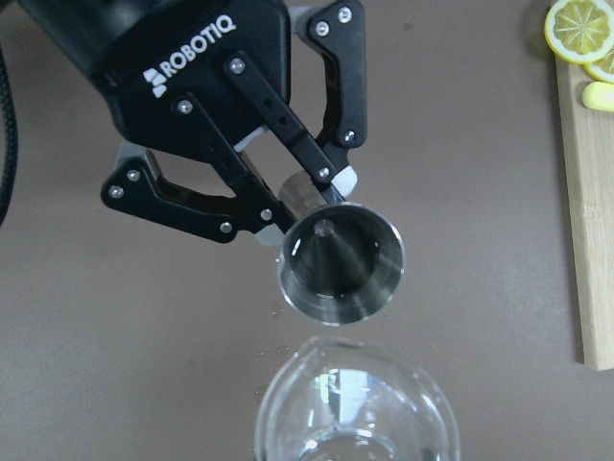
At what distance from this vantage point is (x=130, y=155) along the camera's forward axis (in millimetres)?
182

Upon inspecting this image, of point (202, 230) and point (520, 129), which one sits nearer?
point (202, 230)

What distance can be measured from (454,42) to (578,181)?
0.160 metres

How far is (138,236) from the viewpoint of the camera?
369mm

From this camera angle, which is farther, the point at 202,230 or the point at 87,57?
the point at 202,230

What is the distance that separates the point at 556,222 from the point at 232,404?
1.081ft

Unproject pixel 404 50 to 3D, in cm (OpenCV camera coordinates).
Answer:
(8.2, -15.2, 37.8)

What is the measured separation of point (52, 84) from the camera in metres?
0.356

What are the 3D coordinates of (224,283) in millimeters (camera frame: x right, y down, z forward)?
(-71, 47, 377)

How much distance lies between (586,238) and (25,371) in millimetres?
489

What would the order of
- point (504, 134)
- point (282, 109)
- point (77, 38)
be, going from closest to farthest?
point (77, 38) < point (282, 109) < point (504, 134)

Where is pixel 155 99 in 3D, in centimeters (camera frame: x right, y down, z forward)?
(-5.8, -5.0, 17.0)

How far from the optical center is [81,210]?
363mm

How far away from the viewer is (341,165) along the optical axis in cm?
19.6

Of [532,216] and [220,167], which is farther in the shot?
[532,216]

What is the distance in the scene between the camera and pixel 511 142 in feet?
1.280

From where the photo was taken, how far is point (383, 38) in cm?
37.6

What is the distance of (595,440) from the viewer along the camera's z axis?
1.361 feet

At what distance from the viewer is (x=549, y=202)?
39.6 cm

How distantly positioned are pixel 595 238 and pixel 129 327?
1.331 feet

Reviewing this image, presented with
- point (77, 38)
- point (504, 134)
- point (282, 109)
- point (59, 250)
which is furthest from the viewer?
point (504, 134)

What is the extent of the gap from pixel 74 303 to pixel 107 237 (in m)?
0.062

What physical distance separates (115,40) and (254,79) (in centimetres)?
4.9
